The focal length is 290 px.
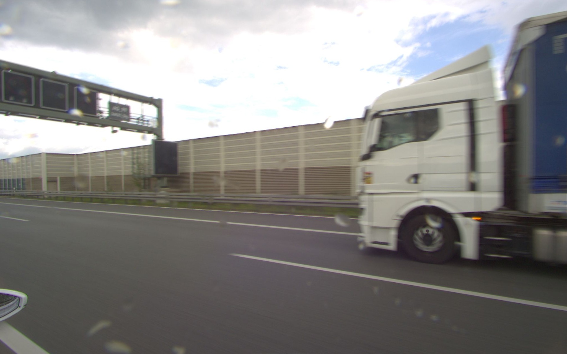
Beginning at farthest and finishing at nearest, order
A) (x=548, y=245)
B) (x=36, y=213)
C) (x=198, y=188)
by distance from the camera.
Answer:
(x=198, y=188)
(x=36, y=213)
(x=548, y=245)

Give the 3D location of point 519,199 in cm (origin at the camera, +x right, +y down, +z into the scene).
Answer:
(389, 27, 479)

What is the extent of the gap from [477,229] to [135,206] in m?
20.1

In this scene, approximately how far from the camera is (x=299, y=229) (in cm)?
972

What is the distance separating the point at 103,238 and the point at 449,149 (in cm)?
874

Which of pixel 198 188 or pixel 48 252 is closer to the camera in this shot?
pixel 48 252

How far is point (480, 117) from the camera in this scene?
508cm

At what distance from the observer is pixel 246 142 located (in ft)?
80.0

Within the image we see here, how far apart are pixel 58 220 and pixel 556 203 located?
1615cm

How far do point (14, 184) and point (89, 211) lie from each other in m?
41.0

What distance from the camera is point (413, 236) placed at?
579 cm

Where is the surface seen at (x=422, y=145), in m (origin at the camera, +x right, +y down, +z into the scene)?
(2.67, -0.68, 5.57)

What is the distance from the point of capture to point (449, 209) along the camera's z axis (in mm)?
5297

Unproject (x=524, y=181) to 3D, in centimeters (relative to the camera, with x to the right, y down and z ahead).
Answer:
(397, -2, 477)

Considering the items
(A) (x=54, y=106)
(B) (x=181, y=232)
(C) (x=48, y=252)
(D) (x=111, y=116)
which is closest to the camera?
(C) (x=48, y=252)

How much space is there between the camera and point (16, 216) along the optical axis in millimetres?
13635

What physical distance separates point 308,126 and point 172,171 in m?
13.6

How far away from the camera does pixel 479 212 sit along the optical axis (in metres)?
5.24

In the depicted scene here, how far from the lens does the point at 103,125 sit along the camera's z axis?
77.4 feet

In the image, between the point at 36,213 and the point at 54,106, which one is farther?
the point at 54,106

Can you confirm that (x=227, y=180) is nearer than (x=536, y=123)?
No

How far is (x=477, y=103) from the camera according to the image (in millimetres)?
5192

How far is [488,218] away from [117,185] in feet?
125
